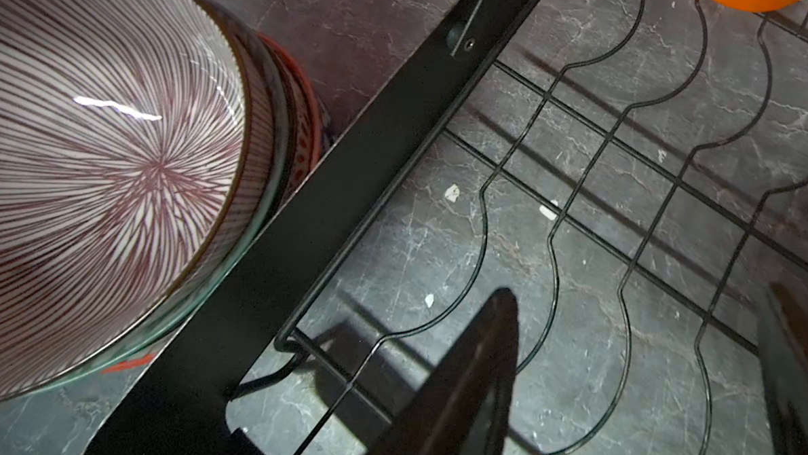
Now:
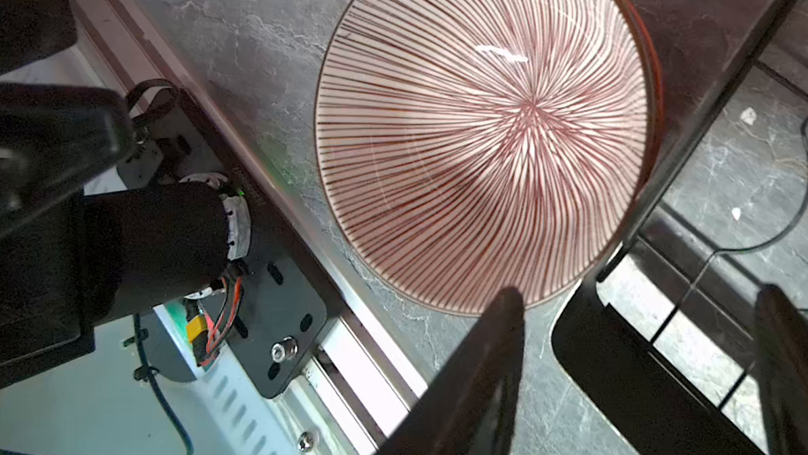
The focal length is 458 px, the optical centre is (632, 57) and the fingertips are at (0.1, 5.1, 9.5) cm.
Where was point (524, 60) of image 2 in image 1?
[157, 118]
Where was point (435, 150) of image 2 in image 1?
out of view
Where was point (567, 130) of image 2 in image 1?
[199, 190]
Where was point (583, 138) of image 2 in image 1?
[217, 196]
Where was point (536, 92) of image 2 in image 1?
[167, 152]
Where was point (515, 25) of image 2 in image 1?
[147, 78]
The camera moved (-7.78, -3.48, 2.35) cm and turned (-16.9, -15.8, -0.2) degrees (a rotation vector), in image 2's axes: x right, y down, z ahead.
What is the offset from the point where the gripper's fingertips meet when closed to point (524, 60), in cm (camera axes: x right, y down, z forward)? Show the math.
In image 1: (157, 118)
Lens distortion: small
Corrected for the turn = (157, 118) rotated by (16.9, 15.8, 0.2) degrees = (363, -19)
Parallax in x = 363 - 524 = -161 px
Pixels from centre = 363 - 632 = -269 px
Depth = (focal length * move right - pixels from centre * move ahead) / parallax = (458 * (-7.78) - (-269) * 2.35) / (-161) = (-3563.24 - (-632.15)) / (-161) = -2931.09 / (-161) = 18.2 cm
Right of the camera = (x - centre x) * depth / focal length = (524 - 632) * 18.2 / 458 = -4.3 cm
Down from the camera = (y - centre y) * depth / focal length = (60 - 57) * 18.2 / 458 = 0.1 cm
From the fingertips = (right, down, depth) - fingertips = (-4.3, 0.1, 18.2) - (0.1, 5.1, 9.5) = (-4.4, -5.0, 8.7) cm
Between the fingers? no
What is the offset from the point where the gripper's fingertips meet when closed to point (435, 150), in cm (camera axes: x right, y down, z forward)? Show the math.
In image 1: out of view, so can't triangulate
Depth by eye ~ 18.6 cm
Right of the camera ~ -8.0 cm
Down from the camera ~ 3.5 cm
From the fingertips = (right, down, depth) - fingertips = (-8.0, 3.5, 18.6) - (0.1, 5.1, 9.5) = (-8.1, -1.6, 9.1) cm
Between the fingers? no
